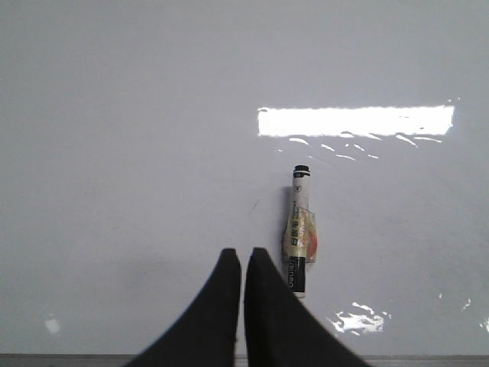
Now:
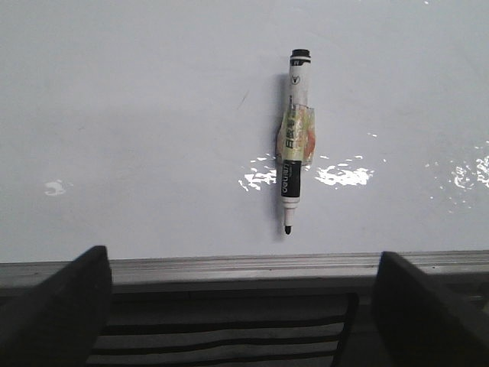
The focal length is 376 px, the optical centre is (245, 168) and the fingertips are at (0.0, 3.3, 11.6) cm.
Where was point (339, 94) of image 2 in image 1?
[335, 204]
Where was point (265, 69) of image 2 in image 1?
[273, 183]
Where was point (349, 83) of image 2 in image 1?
[343, 195]
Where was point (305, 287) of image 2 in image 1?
out of view
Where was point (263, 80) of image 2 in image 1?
[271, 191]
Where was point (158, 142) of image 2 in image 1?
[179, 241]
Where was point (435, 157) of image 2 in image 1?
[425, 261]
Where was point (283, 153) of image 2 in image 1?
[289, 250]
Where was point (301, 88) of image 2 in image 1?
[302, 195]
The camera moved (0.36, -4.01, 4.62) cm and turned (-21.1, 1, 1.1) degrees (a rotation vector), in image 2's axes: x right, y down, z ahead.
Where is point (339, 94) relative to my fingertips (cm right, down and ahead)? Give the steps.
In image 1: (335, 204)
Lens distortion: small
With the camera's turn undone = (335, 204) rotated by (21.1, -1, -1.1) degrees = (330, 61)
Shift in y = 61 - 94 = -33 px
Pixels from centre = 61 - 168 = -107 px
Depth = (focal length * move down - pixels from centre * move ahead) / shift = (376 * (-4.01) - (-107) * 4.62) / (-33) = (-1507.76 - (-494.34)) / (-33) = -1013.42 / (-33) = 30.7 cm
Right of the camera = (x - centre x) * depth / focal length = (339 - 245) * 30.7 / 376 = 7.7 cm
Down from the camera = (y - centre y) * depth / focal length = (94 - 168) * 30.7 / 376 = -6.0 cm
Offset = (right, down, depth) - fingertips = (7.7, -6.0, 30.7) - (0.0, 3.3, 11.6) = (7.7, -9.3, 19.1) cm
Between the fingers? no
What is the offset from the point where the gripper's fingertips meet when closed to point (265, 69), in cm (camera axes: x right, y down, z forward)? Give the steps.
In image 1: (273, 183)
Lens distortion: small
With the camera's turn undone = (273, 183) rotated by (21.1, -1, -1.1) degrees = (267, 39)
Shift in y = 39 - 69 = -30 px
Pixels from centre = 39 - 168 = -129 px
Depth = (focal length * move down - pixels from centre * move ahead) / shift = (376 * (-4.01) - (-129) * 4.62) / (-30) = (-1507.76 - (-595.98)) / (-30) = -911.78 / (-30) = 30.4 cm
Right of the camera = (x - centre x) * depth / focal length = (265 - 245) * 30.4 / 376 = 1.6 cm
Down from the camera = (y - centre y) * depth / focal length = (69 - 168) * 30.4 / 376 = -8.0 cm
Offset = (right, down, depth) - fingertips = (1.6, -8.0, 30.4) - (0.0, 3.3, 11.6) = (1.6, -11.3, 18.8) cm
Between the fingers? no
